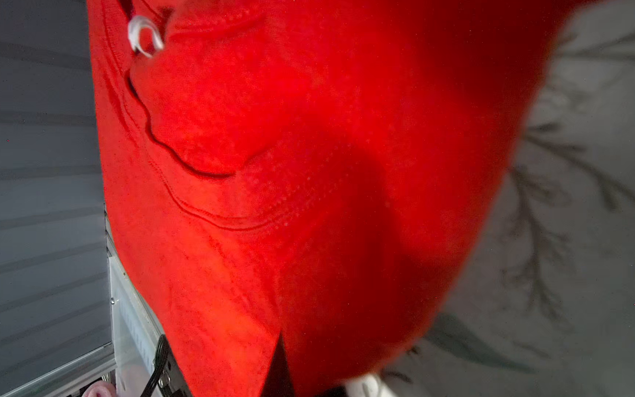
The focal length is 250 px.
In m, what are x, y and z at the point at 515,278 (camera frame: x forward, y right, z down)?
(0.068, 0.052, 0.020)

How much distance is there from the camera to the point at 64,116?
0.242 metres

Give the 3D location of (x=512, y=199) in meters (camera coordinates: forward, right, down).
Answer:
(0.065, 0.049, 0.000)

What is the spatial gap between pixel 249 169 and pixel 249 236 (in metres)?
0.026

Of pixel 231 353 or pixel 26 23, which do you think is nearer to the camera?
pixel 231 353

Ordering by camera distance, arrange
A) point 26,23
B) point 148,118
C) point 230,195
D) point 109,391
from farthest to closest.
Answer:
point 109,391 → point 26,23 → point 148,118 → point 230,195

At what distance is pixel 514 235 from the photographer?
6.6cm

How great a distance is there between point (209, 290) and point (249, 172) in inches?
3.05

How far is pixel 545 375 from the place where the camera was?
67 mm

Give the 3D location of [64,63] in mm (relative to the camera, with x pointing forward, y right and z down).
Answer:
(224, -245, -122)

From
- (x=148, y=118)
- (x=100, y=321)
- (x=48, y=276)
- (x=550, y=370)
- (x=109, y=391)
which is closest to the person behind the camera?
(x=550, y=370)

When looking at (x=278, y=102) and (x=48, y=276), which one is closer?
(x=278, y=102)

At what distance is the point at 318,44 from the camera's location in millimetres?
61

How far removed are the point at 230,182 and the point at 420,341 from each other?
0.284 ft

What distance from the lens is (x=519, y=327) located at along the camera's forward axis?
69 mm

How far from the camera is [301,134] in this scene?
70 mm

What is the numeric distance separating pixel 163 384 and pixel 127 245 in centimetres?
12.9

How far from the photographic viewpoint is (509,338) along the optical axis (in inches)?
2.79

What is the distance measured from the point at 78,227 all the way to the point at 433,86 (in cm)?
41.4

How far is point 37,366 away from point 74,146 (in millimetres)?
330

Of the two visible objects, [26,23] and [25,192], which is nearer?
[26,23]

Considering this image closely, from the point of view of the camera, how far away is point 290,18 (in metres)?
0.063

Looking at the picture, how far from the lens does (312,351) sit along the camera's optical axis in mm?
77
